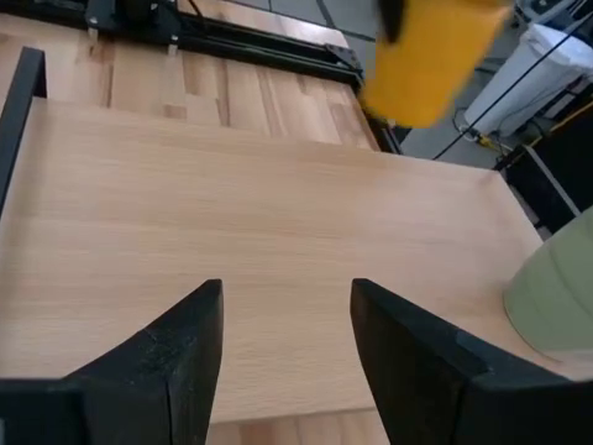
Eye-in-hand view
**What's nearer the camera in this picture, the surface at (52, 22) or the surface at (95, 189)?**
surface at (95, 189)

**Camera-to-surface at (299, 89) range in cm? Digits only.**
63.7

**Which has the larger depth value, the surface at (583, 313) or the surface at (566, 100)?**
surface at (566, 100)

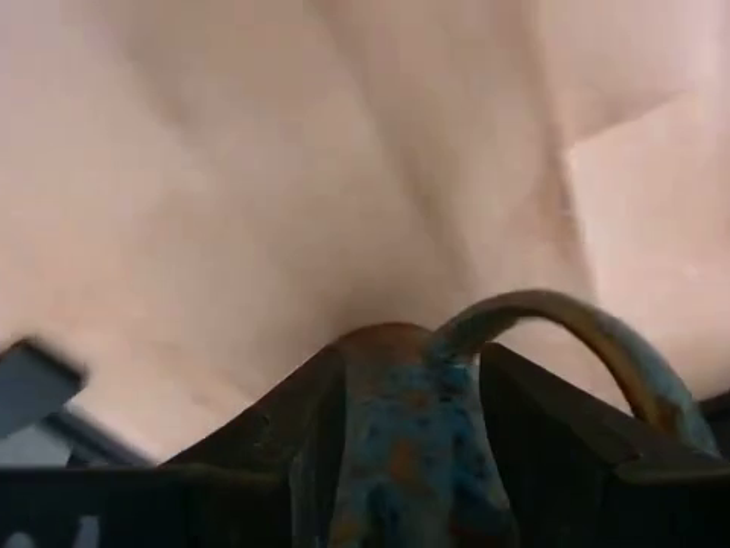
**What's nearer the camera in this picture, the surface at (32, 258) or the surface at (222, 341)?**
surface at (32, 258)

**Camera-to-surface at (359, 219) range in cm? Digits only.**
14.2

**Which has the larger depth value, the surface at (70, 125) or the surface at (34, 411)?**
surface at (34, 411)

